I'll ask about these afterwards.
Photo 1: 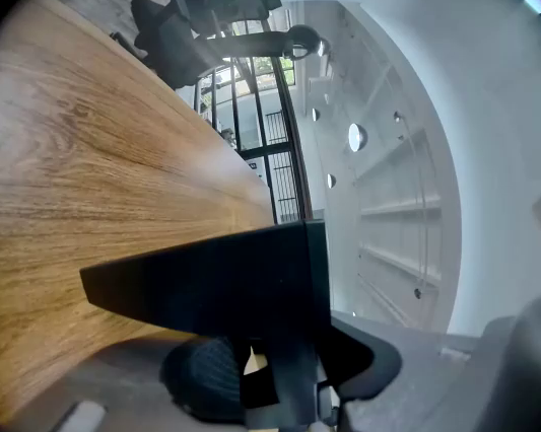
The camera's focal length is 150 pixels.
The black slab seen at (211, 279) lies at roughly 0.07 m from the camera.
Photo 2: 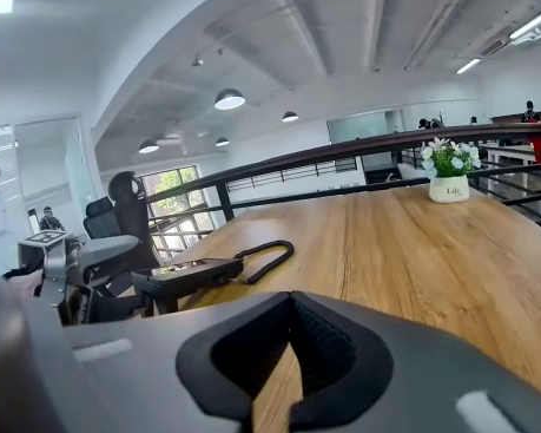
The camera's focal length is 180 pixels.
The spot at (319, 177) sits 6.16 m from the camera.
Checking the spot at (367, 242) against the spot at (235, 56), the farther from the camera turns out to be the spot at (235, 56).
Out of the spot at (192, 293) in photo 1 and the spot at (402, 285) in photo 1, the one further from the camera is the spot at (402, 285) in photo 1.
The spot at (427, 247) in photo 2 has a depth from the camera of 0.27 m.
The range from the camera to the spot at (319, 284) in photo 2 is 0.29 m.
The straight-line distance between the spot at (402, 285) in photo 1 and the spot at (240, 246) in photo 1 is 4.93 m.
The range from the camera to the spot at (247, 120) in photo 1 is 6.04 m.
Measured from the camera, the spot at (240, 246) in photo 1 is 0.07 m away.
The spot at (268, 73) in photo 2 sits 4.02 m from the camera.
